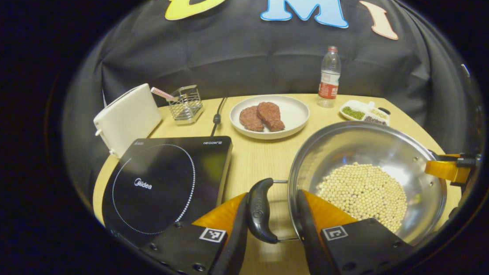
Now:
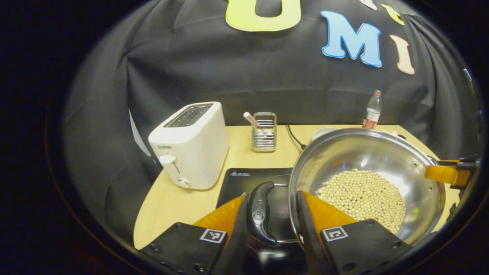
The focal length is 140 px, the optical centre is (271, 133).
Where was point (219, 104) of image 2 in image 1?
[145, 84]
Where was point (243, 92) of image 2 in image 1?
[180, 70]
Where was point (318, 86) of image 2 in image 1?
[256, 52]
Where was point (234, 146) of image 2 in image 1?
[166, 122]
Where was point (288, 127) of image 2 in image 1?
[225, 99]
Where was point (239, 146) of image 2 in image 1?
[169, 122]
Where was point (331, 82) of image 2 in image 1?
[272, 46]
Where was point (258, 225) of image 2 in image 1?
on the gripper
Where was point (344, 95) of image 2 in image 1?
[294, 60]
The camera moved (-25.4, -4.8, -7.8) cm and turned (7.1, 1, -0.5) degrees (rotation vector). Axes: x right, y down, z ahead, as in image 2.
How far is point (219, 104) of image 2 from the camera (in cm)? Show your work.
In image 1: (145, 84)
Lens distortion: too large to triangulate
Estimated depth: about 37.4 cm
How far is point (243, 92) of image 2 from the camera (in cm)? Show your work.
In image 1: (180, 70)
Lens distortion: too large to triangulate
Estimated depth: about 51.6 cm
